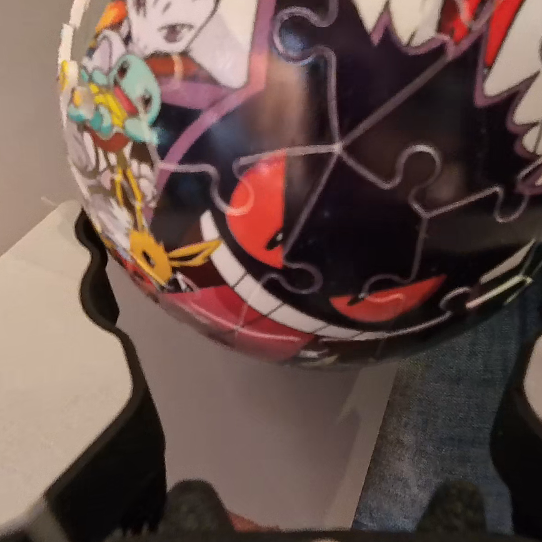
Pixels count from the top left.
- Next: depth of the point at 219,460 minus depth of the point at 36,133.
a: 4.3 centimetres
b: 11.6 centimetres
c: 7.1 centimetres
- a
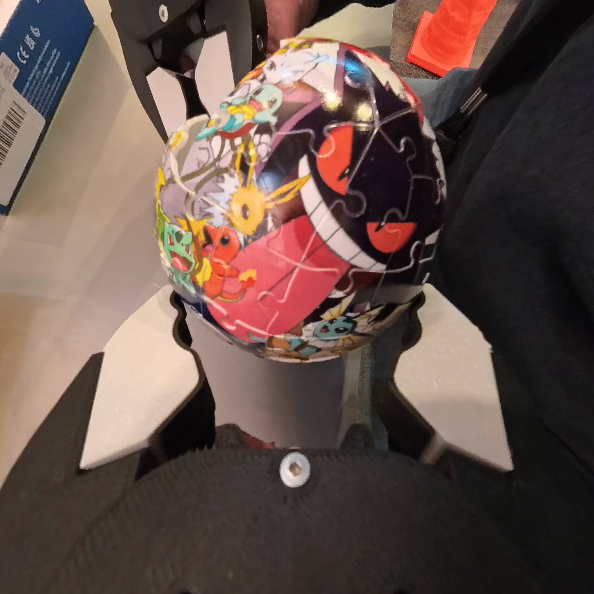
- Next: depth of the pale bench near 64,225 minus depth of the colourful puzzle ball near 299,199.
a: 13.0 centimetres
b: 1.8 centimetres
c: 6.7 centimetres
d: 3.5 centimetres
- a
